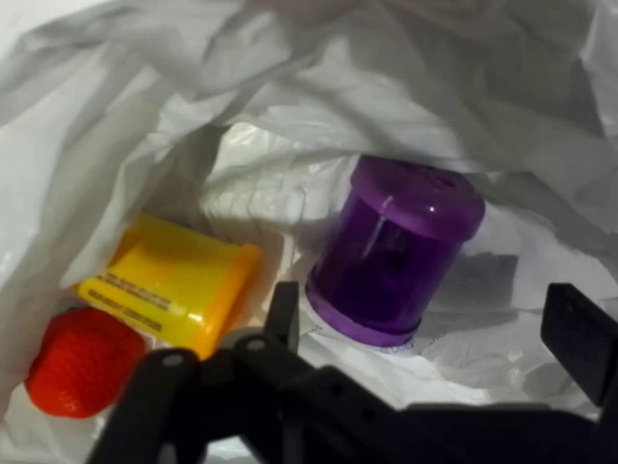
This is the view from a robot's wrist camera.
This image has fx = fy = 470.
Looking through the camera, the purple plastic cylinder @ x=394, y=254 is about 15.3 centimetres away.
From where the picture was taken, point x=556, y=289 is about 14.8 centimetres away.
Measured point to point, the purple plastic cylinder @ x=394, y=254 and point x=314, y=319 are 5.9 centimetres apart.
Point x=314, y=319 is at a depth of 19.8 centimetres.
